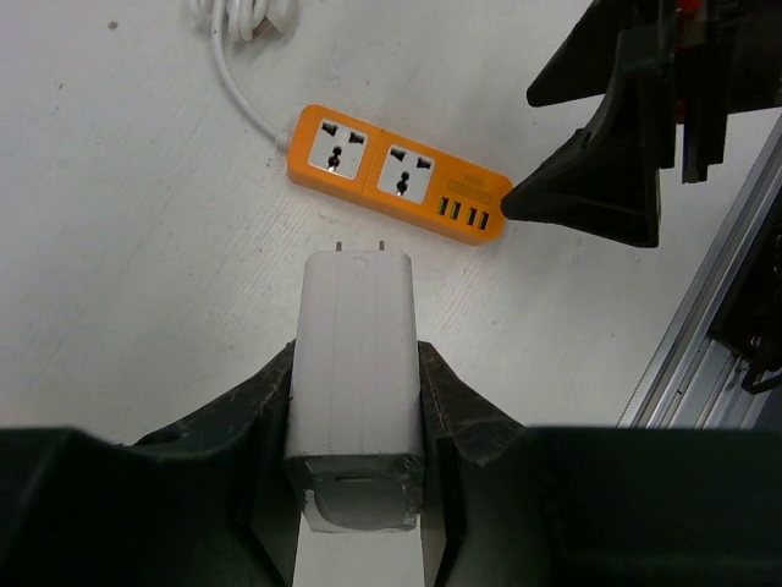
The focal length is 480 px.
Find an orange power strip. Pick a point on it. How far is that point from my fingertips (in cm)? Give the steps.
Where the fingertips would meet: pixel (364, 352), depth ≈ 14.9 cm
Orange power strip: pixel (343, 158), depth ≈ 32.5 cm
Ahead = object depth − fingertip depth = 32.5 − 14.9 = 17.6 cm
Right of the fingertips ≈ -2.0 cm
Down from the fingertips ≈ -11.1 cm
Straight-line distance = √(ahead² + right² + down²) = √(17.6² + (-2.0)² + (-11.1)²) = 20.9 cm
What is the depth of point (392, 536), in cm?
35.7
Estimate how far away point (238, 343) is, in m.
0.342
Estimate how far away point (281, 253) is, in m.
0.348
